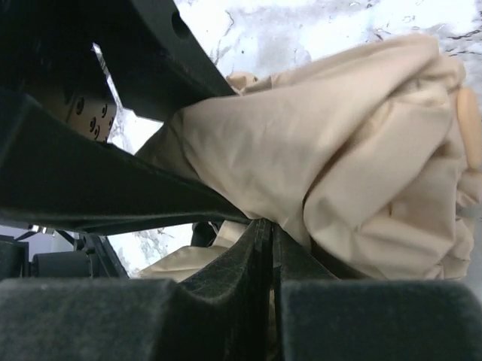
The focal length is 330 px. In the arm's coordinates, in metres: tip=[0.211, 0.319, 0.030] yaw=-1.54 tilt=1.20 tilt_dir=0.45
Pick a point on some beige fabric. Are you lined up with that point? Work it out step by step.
Beige fabric: at (327, 150)
Spot straight below the gripper: (272, 223)
Gap right in the image ≈ 0.055 m
Gap up in the image ≈ 0.019 m
Image right, in the arm's axes = (cos(yaw), sin(yaw)) = (cos(-1.54), sin(-1.54)) = (0.031, -1.000)
Image up, in the arm's axes = (-sin(yaw), cos(yaw)) = (1.000, 0.031)
Move = gap right × image right + gap up × image up = 0.055 × (0.031, -1.000) + 0.019 × (1.000, 0.031) = (0.021, -0.054) m
New position = tip + move = (0.211, 0.319) + (0.021, -0.054) = (0.232, 0.265) m
Length of the move = √(0.021² + (-0.054)²) = 0.058 m
Lined up (within 0.02 m)? 0.058 ≥ 0.02, so no
